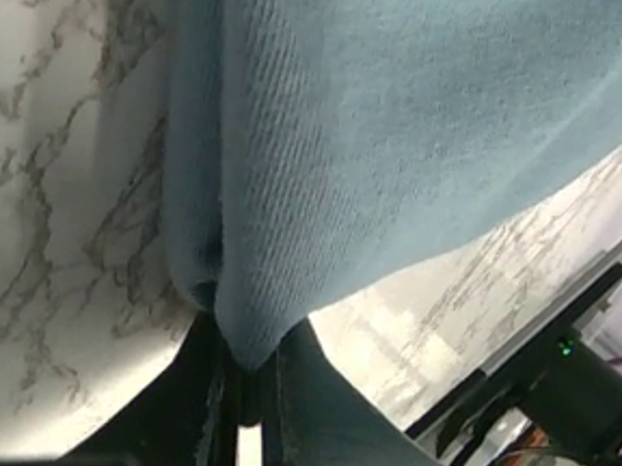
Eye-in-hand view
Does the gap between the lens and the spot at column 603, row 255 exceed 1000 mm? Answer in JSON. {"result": false}
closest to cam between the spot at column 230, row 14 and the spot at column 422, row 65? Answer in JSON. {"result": "spot at column 230, row 14"}
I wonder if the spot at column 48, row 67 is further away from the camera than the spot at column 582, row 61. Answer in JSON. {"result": false}
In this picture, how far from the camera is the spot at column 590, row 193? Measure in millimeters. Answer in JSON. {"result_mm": 355}
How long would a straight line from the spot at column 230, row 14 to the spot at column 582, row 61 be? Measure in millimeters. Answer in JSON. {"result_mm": 83}
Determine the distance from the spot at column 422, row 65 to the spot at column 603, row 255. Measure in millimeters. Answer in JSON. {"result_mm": 466}
